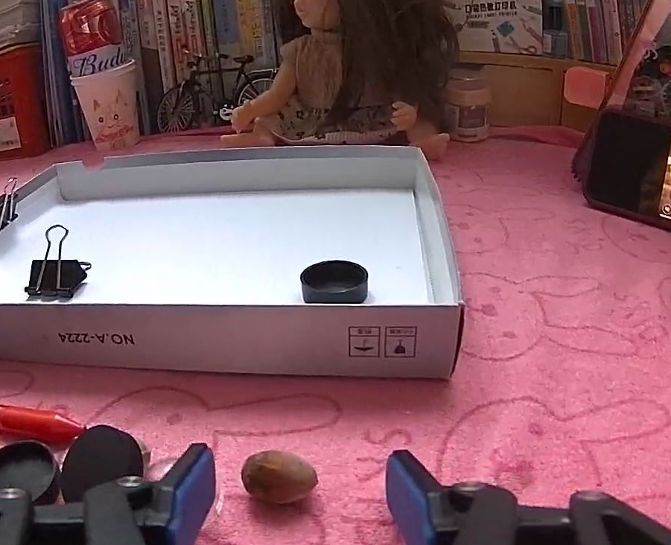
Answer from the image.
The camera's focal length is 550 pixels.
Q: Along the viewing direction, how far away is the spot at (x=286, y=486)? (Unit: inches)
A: 6.3 in.
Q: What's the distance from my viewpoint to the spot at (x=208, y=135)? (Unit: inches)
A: 24.1 in.
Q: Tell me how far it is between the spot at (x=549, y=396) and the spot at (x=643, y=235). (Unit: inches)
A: 8.1 in.
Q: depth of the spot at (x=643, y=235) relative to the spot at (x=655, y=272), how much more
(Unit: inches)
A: 1.8 in.
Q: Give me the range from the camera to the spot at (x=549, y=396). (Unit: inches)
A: 8.3 in.
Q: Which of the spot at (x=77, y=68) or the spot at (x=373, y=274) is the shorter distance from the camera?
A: The spot at (x=373, y=274).
